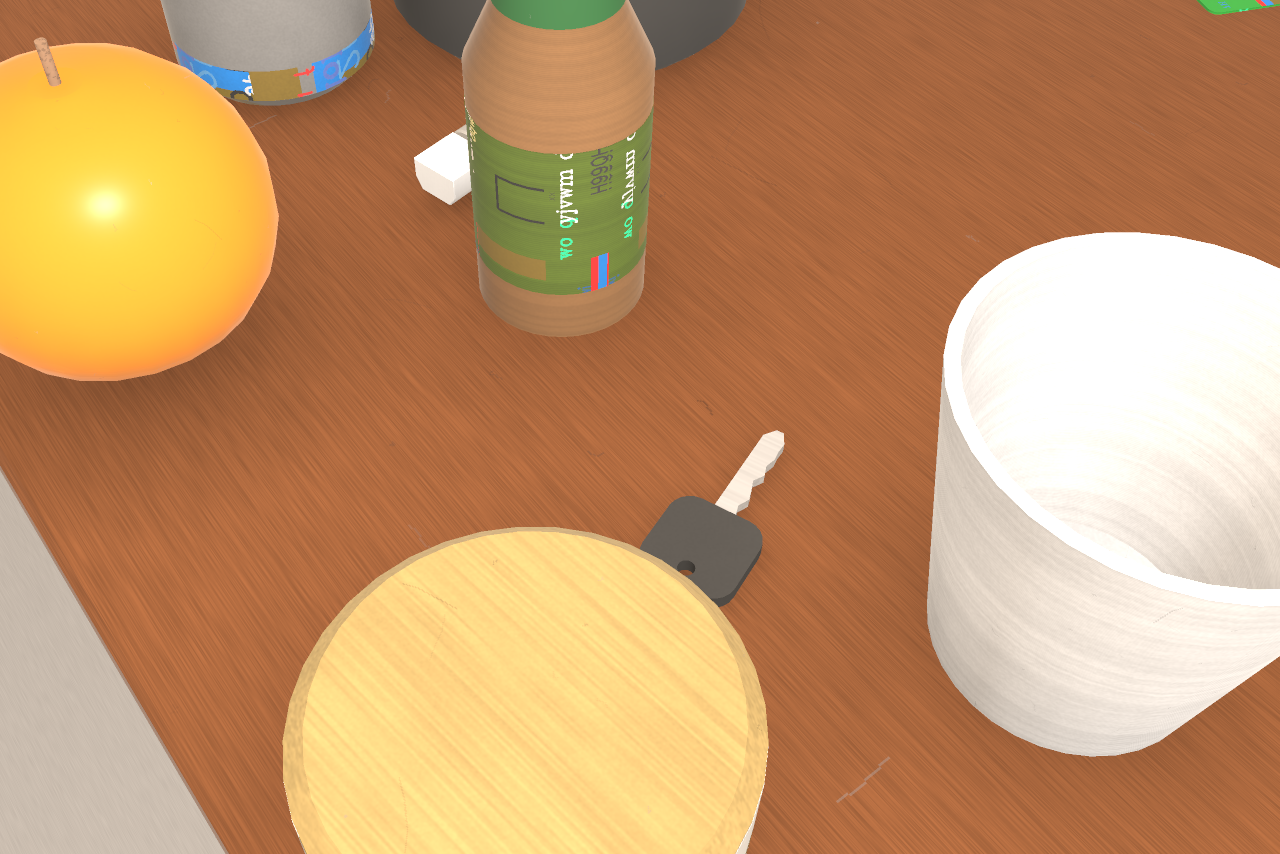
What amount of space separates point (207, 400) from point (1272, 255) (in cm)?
28.9

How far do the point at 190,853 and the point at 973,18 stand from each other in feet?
2.610

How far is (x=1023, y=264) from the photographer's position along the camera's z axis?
0.244 metres

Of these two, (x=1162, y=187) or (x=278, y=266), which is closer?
(x=278, y=266)

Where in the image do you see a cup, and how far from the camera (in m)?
[1128, 459], 0.281 m

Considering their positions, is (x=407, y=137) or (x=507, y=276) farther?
(x=407, y=137)

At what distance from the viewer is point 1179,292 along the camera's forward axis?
0.255 metres

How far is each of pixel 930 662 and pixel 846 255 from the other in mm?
127

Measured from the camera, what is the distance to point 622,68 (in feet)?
0.930

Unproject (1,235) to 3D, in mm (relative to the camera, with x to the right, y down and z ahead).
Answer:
(-131, -39, 266)

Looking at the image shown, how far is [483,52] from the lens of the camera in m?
0.284

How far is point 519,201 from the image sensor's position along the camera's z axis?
302 millimetres

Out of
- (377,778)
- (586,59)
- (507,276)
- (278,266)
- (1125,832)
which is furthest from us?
(278,266)

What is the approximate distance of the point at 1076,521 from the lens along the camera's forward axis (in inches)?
11.64

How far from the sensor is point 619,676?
23.2 cm

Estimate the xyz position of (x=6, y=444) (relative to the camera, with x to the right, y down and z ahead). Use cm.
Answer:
(-14.8, 0.4, 30.5)

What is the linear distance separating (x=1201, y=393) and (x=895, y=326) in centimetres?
9.2

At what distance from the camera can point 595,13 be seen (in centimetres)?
27.3
